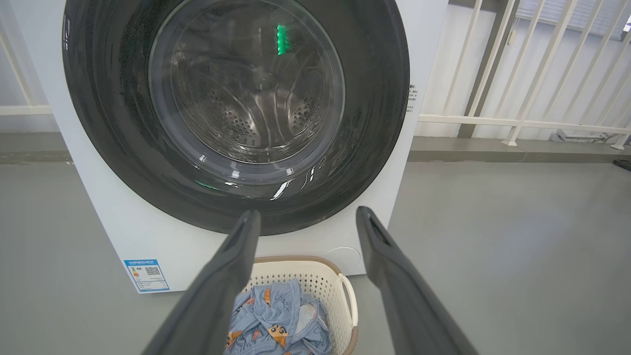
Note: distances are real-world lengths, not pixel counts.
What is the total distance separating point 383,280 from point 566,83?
78.39 inches

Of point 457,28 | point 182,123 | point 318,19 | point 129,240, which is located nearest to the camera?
point 318,19

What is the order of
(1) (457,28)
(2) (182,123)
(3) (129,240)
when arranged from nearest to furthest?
(2) (182,123) < (3) (129,240) < (1) (457,28)

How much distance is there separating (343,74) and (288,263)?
0.39m

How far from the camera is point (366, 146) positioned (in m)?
0.40

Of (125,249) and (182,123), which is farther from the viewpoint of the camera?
(125,249)

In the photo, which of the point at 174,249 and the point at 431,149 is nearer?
the point at 174,249

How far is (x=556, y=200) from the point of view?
105.3 centimetres

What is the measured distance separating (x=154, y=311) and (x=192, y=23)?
0.58m

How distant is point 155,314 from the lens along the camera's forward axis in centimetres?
51.6

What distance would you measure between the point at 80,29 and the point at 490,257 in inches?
40.96

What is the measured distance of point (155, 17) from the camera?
11.69 inches

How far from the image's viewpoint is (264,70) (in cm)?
38.8

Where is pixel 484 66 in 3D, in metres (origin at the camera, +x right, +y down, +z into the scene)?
(0.932, -0.595, 1.309)

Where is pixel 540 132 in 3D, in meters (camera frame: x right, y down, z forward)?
(1.446, -0.267, 1.513)

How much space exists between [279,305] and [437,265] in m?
0.48

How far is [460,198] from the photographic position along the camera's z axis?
3.397ft

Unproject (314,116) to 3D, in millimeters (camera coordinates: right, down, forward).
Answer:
(-2, -102, 430)

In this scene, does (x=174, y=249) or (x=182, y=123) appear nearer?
(x=182, y=123)

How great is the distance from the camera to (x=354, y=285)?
0.62m

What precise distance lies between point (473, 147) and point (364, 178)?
1362mm

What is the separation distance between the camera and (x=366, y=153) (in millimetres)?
406

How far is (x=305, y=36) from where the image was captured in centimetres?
34.9
